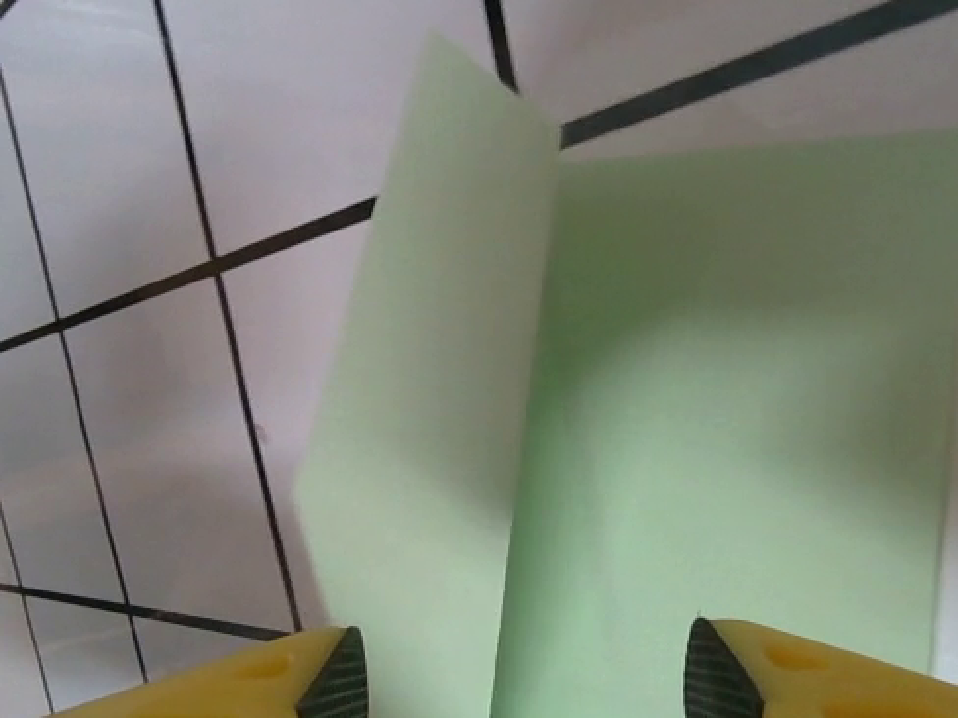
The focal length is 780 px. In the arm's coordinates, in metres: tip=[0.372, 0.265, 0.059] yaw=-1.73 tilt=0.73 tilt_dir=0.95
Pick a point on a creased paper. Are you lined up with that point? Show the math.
Creased paper: pixel (727, 450)
Spot straight below the gripper: (694, 548)
Error right in the image ≈ 0.005 m
Error up in the image ≈ 0.017 m
Image right, in the arm's axes = (cos(yaw), sin(yaw)) = (cos(-1.73), sin(-1.73)) = (-0.159, -0.987)
Image up, in the arm's axes = (-sin(yaw), cos(yaw)) = (0.987, -0.159)
Move = error right · image right + error up · image up = 0.005 · (-0.159, -0.987) + 0.017 · (0.987, -0.159) = (0.016, -0.008) m
Target = tip + move = (0.372, 0.265) + (0.016, -0.008) = (0.388, 0.257) m
Length of the move = √(0.016² + (-0.008)²) = 0.018 m
Lined up (within 0.02 m)? 0.018 < 0.02, so yes
